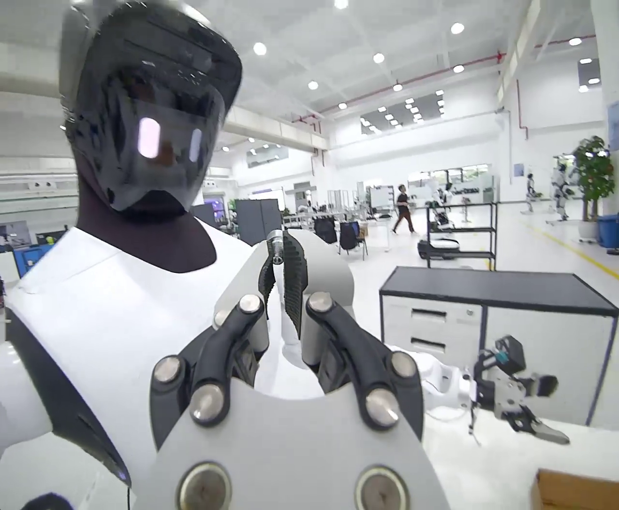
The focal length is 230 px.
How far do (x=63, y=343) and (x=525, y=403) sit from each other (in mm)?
673

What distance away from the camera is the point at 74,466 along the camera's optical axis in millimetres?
1115

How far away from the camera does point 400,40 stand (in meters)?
4.09

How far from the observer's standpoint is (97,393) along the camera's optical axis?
0.601ft

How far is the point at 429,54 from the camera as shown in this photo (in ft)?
14.88

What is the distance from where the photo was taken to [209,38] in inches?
7.92

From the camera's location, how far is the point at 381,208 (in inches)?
251.74

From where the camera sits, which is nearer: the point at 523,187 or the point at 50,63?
the point at 50,63

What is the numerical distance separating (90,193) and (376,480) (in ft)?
1.13

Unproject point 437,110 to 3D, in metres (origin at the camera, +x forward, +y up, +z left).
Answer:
(6.055, 3.749, -3.886)

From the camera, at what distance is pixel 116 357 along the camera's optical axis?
7.61 inches

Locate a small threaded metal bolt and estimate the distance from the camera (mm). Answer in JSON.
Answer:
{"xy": [274, 246], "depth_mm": 124}

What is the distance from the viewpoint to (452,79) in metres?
5.32

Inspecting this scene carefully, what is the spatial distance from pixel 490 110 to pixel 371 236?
4.53 m

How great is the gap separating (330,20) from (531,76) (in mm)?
4982

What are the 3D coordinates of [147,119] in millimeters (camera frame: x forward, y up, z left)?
(218, 123, 142)

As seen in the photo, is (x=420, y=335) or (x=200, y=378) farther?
(x=420, y=335)
